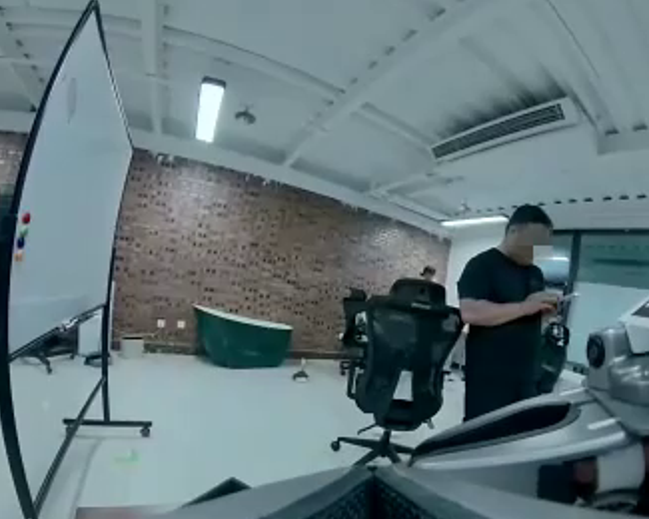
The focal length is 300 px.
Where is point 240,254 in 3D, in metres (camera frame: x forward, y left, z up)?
(4.090, 1.123, 0.083)

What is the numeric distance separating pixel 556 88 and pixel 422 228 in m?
3.65

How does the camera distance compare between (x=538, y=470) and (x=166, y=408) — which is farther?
(x=166, y=408)

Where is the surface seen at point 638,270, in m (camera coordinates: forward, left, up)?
(3.037, -4.454, 0.094)

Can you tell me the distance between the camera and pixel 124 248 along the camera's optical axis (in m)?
3.49

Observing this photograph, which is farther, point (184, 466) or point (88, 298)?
point (184, 466)

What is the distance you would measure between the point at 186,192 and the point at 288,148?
4.758ft

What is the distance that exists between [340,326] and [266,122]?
9.911ft

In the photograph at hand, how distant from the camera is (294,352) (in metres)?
4.30

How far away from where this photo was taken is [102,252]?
4.605 feet

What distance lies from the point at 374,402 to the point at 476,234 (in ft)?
15.25

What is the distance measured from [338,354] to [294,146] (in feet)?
10.12

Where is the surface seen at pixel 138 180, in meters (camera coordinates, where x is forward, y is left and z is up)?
(3.603, 2.304, 1.044)

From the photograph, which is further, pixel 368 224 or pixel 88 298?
pixel 368 224

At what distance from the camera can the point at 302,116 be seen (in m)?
3.41

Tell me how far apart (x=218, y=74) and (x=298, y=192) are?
2005 mm

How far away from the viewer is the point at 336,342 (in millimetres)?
4585

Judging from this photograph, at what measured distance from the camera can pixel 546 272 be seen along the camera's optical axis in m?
4.18

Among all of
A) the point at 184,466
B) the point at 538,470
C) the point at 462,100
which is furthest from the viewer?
the point at 462,100

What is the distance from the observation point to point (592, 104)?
1.89 m

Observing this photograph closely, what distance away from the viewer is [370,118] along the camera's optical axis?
3079mm

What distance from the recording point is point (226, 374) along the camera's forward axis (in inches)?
123.03

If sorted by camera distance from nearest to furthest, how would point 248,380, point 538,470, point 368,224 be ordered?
point 538,470 < point 248,380 < point 368,224
